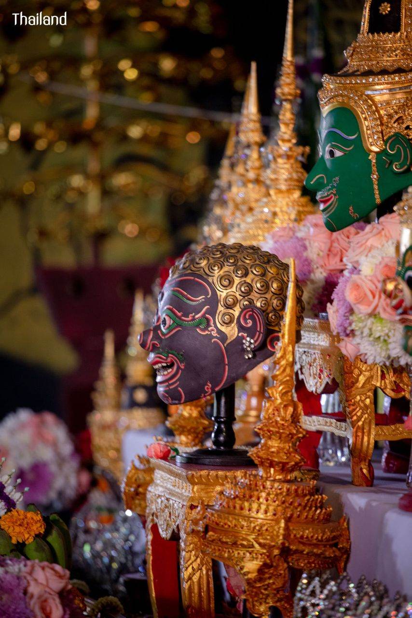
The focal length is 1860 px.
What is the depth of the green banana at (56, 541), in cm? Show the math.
Edges: (56, 515), (57, 563)
Actual size ~ 12.3 cm
Apparent size = sqrt((57 - 56)**2 + (563 - 515)**2) = 48 px
Depth = focal length * actual size / apparent size = 1860 * 12.3 / 48 = 476.6 cm
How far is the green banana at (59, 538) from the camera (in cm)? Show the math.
Edges: (53, 514), (66, 568)
Actual size ~ 14.5 cm
Apparent size = sqrt((66 - 53)**2 + (568 - 514)**2) = 56 px
Depth = focal length * actual size / apparent size = 1860 * 14.5 / 56 = 481.6 cm
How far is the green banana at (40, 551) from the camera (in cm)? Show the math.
Edges: (23, 551), (52, 551)
Actual size ~ 7.0 cm
Apparent size = 52 - 23 = 29 px
Depth = focal length * actual size / apparent size = 1860 * 7.0 / 29 = 449.0 cm
